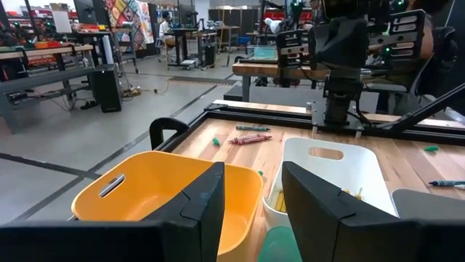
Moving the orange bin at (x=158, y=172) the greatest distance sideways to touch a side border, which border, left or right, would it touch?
right

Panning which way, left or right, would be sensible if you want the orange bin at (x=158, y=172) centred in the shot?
left

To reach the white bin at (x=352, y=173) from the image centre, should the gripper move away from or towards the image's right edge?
towards

